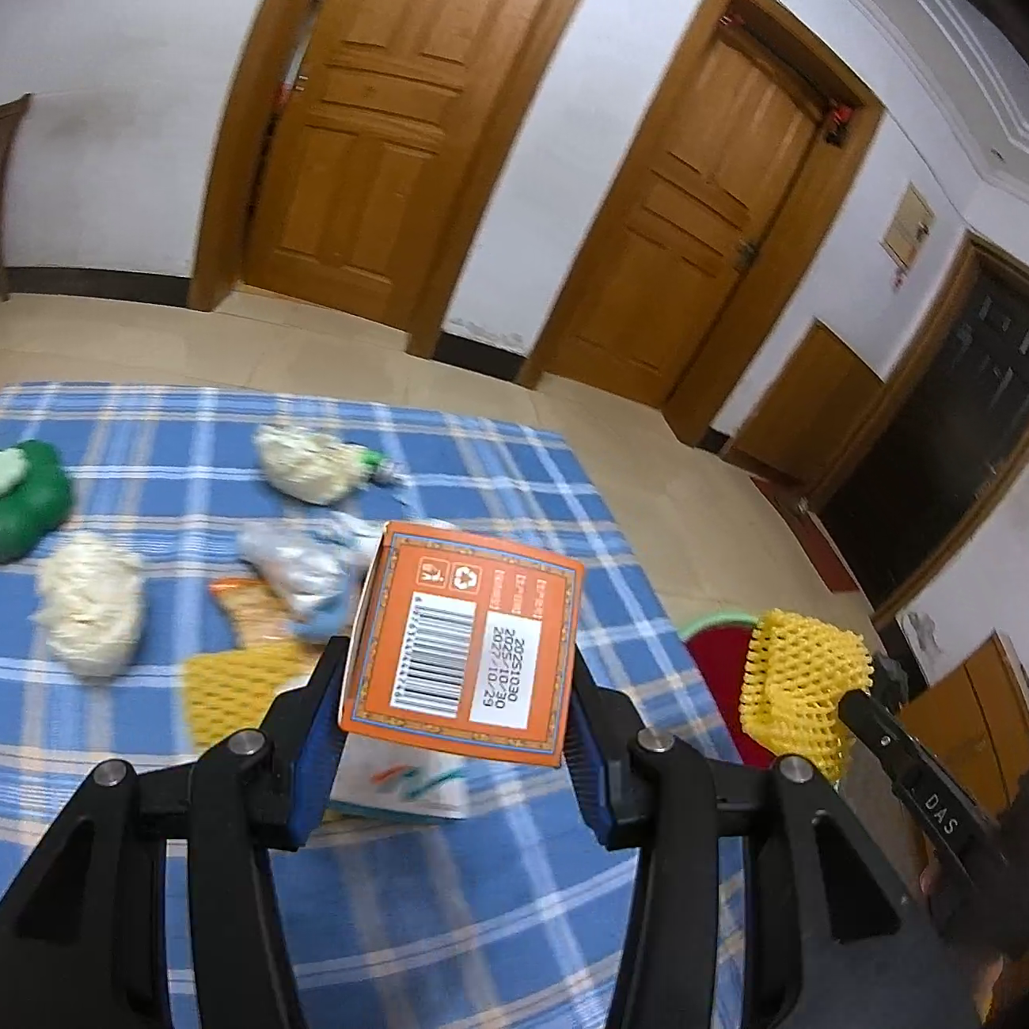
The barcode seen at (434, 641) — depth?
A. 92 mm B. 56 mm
A
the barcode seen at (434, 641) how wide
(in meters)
0.013 m
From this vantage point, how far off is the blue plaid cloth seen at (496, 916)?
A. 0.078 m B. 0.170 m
B
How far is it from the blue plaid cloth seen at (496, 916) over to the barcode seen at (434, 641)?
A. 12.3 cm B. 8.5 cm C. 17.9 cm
C
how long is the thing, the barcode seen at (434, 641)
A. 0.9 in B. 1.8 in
A
